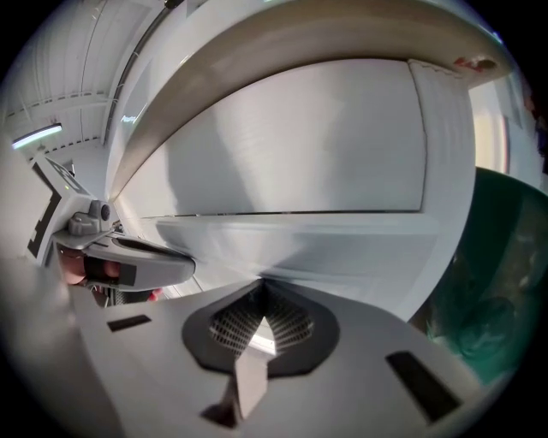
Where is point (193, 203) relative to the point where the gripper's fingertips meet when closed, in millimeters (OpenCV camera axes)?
(-69, -68, 6)

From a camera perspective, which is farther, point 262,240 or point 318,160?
point 262,240

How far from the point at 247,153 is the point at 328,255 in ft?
0.28

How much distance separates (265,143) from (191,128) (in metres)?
0.07

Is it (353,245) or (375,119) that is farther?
(353,245)

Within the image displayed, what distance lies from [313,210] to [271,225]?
0.03m

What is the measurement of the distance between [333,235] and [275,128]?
0.235ft

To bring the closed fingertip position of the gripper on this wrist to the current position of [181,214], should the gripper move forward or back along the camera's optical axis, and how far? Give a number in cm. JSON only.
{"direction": "forward", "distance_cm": 2.2}

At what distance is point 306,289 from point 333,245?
1.52 inches

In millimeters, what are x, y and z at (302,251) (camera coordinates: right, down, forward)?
(22, 24, 89)

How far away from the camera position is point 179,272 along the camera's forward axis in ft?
0.37

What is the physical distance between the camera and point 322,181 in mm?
64

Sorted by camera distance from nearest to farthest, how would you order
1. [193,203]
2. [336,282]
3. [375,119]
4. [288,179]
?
[375,119], [288,179], [336,282], [193,203]

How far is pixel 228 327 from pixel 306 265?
70mm

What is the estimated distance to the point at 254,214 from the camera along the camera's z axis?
0.339 ft

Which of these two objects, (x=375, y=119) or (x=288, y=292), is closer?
(x=375, y=119)

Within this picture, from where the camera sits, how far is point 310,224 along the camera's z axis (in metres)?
0.08

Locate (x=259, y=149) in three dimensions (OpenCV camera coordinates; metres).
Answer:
(-0.008, -0.041, 0.070)

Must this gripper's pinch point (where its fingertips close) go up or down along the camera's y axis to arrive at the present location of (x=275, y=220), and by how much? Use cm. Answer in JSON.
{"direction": "up", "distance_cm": 5.2}

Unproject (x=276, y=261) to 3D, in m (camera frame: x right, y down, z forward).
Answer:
(0.004, 0.034, 0.099)

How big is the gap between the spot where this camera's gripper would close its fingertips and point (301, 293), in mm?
37

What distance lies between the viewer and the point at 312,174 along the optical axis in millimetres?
65

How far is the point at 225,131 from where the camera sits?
0.236 feet

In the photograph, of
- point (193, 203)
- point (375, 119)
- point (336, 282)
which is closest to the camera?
point (375, 119)

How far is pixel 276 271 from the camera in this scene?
0.10 meters

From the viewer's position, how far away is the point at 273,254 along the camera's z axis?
98 mm

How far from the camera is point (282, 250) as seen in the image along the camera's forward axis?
95mm
